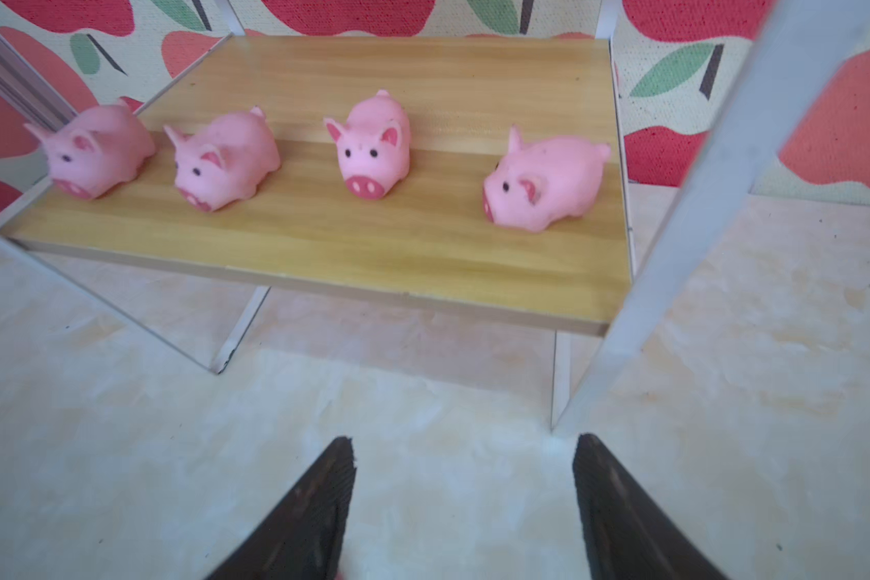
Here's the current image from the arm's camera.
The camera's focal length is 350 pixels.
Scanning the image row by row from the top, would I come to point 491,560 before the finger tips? no
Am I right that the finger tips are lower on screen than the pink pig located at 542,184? yes
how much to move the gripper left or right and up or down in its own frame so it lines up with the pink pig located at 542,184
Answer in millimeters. 31 to the right, 52 up
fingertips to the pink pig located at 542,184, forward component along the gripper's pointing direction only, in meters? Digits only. 0.062
